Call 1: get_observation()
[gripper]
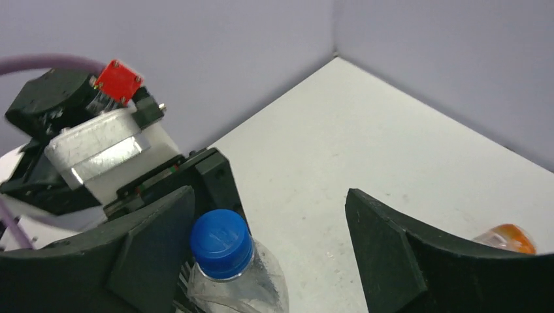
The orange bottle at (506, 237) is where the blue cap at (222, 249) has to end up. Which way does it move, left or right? Right.
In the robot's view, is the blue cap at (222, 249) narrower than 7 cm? Yes.
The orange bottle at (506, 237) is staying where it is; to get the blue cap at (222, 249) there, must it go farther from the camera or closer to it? Farther.
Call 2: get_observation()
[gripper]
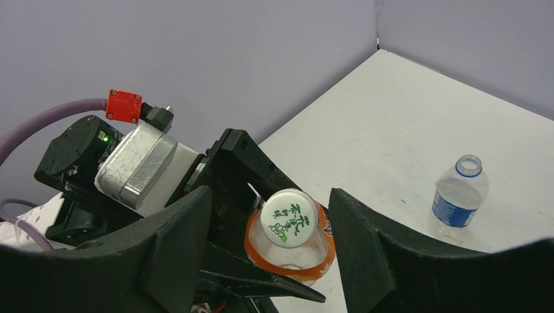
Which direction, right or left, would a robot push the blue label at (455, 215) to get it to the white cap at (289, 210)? Left.
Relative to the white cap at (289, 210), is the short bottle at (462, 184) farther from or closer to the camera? Farther.
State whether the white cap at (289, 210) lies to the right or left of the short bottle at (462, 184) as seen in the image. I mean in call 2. Left.
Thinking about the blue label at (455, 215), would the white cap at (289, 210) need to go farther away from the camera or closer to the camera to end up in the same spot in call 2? Farther.
